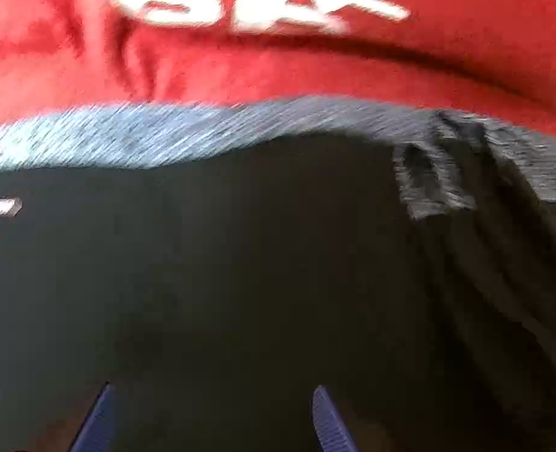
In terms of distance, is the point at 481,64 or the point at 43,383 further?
the point at 481,64

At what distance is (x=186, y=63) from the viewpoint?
23.5 centimetres

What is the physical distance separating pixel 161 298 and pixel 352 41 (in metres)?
0.193

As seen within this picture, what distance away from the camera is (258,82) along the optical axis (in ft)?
0.750

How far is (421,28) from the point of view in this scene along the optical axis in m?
0.198

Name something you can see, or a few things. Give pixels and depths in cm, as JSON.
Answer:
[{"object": "red blanket", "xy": [272, 64], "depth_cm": 23.6}, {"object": "pants", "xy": [515, 264], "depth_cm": 16.3}, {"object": "grey-blue waistband", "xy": [115, 143], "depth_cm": 16.9}]

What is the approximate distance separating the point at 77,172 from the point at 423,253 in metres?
0.164

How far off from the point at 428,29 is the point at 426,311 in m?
0.169

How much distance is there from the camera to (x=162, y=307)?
134mm

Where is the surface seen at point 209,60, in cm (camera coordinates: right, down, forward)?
(-4.2, -11.4, 23.6)

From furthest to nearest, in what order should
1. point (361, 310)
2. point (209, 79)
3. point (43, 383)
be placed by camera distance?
point (209, 79) > point (361, 310) > point (43, 383)

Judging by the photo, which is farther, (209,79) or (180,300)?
(209,79)

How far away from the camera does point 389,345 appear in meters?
0.141

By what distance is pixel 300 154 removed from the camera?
0.579ft

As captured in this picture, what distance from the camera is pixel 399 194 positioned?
177 millimetres

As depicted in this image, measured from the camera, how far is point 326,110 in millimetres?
191

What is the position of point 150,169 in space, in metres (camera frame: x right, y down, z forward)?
(-0.057, -0.027, 0.164)

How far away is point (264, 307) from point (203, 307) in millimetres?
23
